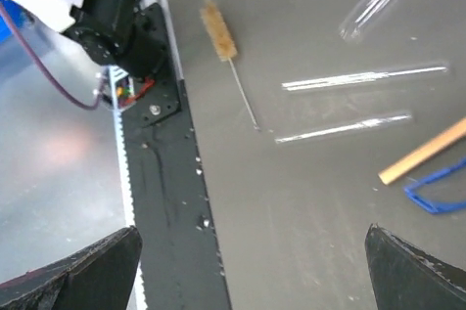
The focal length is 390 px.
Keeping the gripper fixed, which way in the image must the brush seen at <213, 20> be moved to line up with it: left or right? right
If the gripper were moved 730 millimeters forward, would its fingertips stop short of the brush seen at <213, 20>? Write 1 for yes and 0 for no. 0
